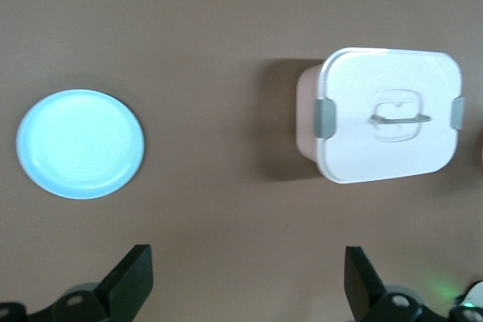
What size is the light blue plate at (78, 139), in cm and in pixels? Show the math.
Real span ≈ 18.4 cm
Edge pixels: (80, 90), (80, 199)
Span in pixels = 199 - 90 = 109 px
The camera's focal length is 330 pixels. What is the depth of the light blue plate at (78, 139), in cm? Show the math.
Depth = focal length * real span / span in pixels = 330 * 18.4 / 109 = 55.7 cm
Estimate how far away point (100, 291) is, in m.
0.12
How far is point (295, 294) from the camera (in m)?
0.76
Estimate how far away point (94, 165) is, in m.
0.57
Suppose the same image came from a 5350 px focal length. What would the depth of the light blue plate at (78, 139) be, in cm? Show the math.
Depth = focal length * real span / span in pixels = 5350 * 18.4 / 109 = 903.1 cm
